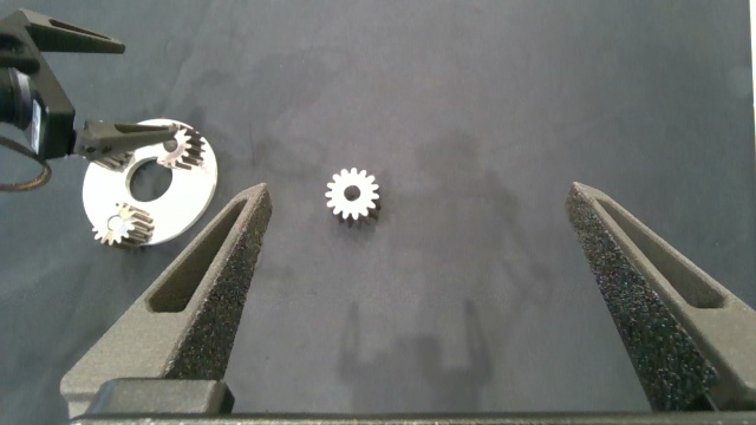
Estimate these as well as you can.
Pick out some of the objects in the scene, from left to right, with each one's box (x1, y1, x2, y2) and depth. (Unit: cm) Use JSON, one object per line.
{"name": "silver metal gear", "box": [93, 203, 154, 248], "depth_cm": 35.6}
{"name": "silver metal gear", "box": [93, 152, 133, 171], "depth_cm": 39.0}
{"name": "silver metal gear", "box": [156, 125, 206, 170], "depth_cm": 39.1}
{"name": "silver metal gear", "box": [325, 168, 380, 227], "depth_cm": 36.8}

